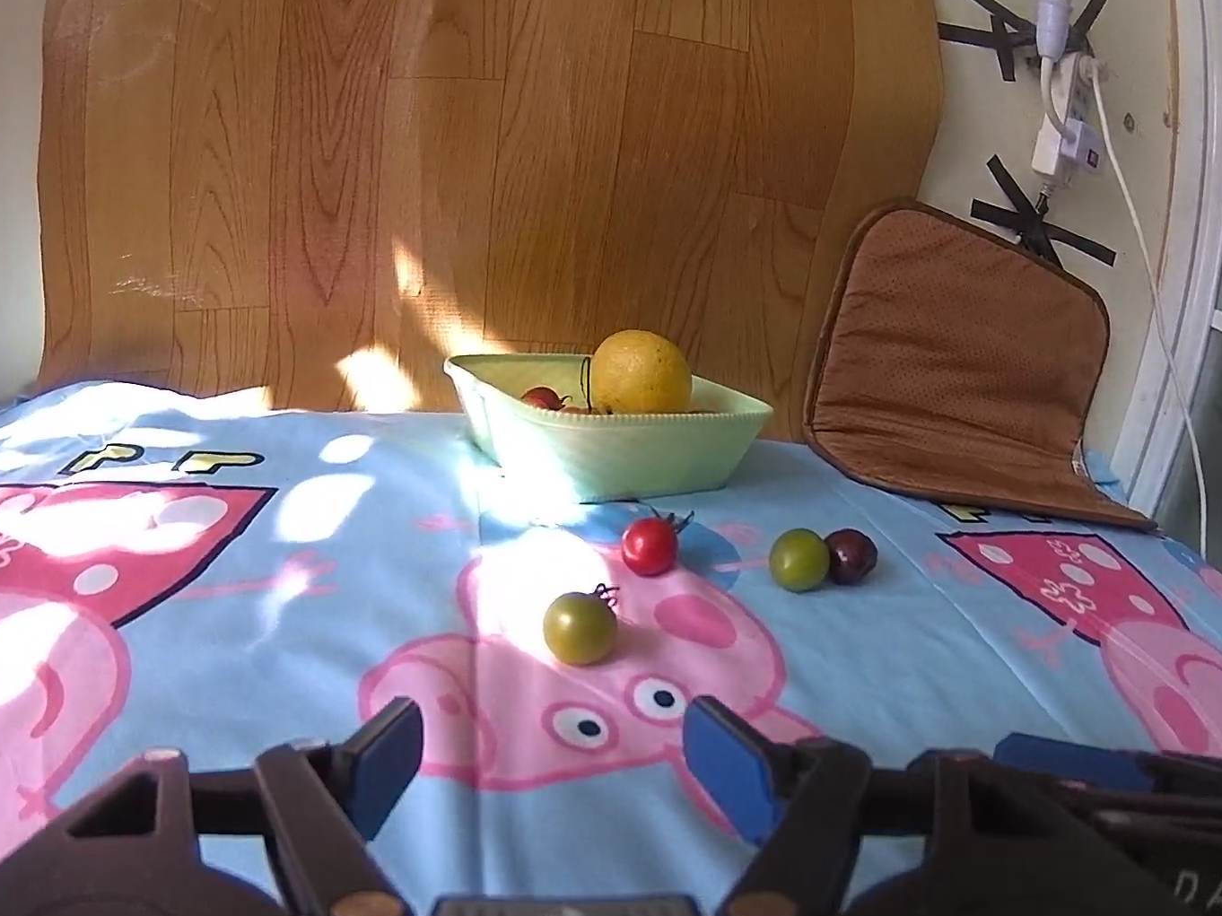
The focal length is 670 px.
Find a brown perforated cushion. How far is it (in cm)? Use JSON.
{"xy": [959, 353], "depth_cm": 53.0}
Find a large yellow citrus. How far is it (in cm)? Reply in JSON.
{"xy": [640, 370], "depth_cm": 38.7}
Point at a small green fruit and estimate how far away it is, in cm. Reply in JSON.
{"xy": [799, 560], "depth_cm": 29.3}
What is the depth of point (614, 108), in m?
0.413
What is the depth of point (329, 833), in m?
0.073
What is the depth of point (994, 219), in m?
0.484
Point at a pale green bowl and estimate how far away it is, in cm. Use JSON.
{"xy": [655, 455], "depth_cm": 36.1}
